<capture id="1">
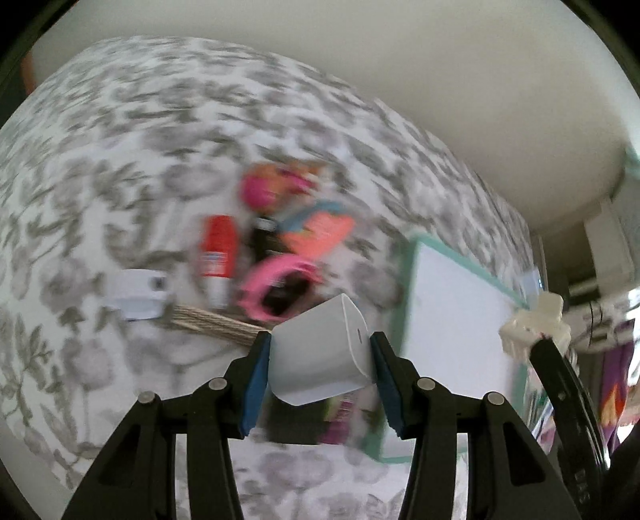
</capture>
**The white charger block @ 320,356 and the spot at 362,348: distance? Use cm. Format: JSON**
{"value_cm": 1.8}

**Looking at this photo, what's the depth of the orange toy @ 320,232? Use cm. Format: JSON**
{"value_cm": 21.0}

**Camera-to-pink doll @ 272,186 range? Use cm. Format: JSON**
{"value_cm": 19.1}

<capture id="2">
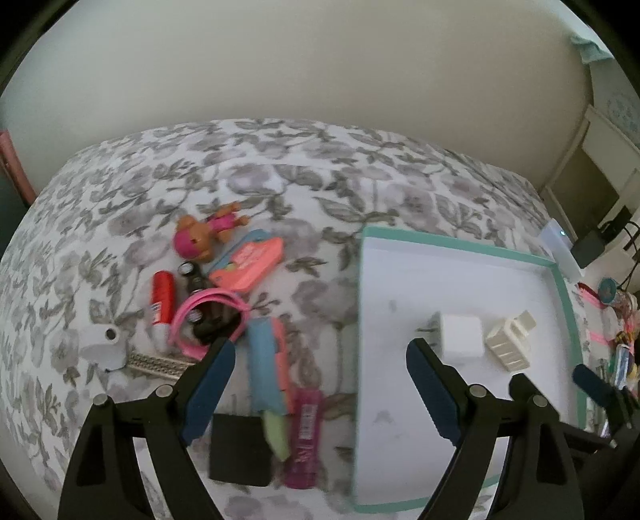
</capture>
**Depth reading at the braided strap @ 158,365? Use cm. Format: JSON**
{"value_cm": 15.3}

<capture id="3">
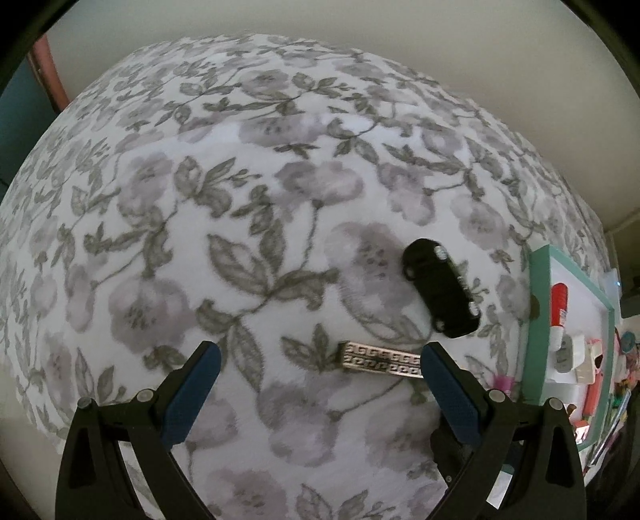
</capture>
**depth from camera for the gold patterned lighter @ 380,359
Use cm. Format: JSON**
{"value_cm": 13.3}

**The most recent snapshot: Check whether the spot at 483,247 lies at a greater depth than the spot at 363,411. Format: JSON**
{"value": true}

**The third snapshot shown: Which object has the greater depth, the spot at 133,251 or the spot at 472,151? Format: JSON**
{"value": "spot at 472,151"}

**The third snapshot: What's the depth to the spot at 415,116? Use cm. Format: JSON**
{"value_cm": 22.6}

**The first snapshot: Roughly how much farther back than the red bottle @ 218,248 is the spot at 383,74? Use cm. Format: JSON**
{"value_cm": 14.6}

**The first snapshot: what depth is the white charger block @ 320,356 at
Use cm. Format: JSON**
{"value_cm": 9.1}

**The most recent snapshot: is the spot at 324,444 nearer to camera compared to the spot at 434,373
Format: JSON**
{"value": false}

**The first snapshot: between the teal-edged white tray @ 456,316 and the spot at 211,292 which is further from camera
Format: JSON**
{"value": "teal-edged white tray @ 456,316"}

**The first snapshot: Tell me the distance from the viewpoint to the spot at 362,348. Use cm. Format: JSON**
{"value_cm": 9.6}

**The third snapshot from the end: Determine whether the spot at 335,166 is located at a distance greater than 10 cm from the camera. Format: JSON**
{"value": true}

